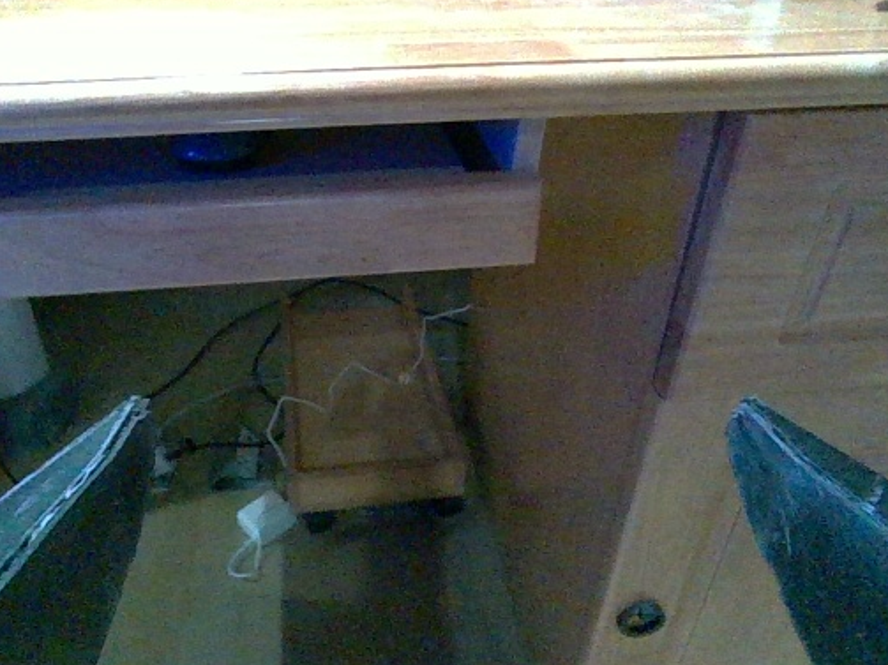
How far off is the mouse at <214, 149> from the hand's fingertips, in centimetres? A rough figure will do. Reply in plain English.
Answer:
I estimate 28 centimeters.
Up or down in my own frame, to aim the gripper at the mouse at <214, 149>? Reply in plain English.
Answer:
It's down.
